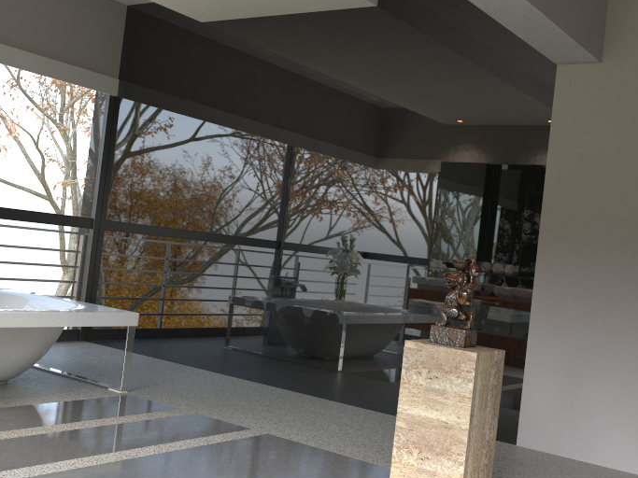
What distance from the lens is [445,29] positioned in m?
5.48

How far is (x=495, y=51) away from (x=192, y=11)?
253 cm

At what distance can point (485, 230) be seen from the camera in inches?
205

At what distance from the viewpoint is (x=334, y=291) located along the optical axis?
582 cm

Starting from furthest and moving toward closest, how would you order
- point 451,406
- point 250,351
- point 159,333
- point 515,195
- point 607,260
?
point 159,333, point 250,351, point 515,195, point 607,260, point 451,406

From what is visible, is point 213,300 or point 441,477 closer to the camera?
point 441,477

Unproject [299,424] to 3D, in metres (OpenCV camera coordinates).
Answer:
(-0.12, 1.09, 4.88)

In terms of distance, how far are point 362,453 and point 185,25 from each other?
409 cm

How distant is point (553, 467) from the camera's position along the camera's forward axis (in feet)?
14.8

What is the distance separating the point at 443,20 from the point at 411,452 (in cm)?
316

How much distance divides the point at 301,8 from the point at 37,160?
3.88 meters

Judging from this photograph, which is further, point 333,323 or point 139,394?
point 333,323

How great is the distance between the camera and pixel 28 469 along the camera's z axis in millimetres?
3413

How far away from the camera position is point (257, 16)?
6.42 metres

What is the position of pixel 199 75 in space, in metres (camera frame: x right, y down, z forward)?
(-0.98, -1.34, 6.76)

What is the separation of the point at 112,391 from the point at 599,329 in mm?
2971

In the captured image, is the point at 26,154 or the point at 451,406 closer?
the point at 451,406

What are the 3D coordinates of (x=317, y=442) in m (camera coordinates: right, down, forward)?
(-0.01, 1.09, 4.46)

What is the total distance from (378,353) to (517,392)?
3.26 feet

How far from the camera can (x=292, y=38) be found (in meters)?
6.22

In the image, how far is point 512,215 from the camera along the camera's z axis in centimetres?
511

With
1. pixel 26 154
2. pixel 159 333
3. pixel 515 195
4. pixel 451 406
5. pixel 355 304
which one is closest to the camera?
pixel 451 406

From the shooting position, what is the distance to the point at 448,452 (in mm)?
3305
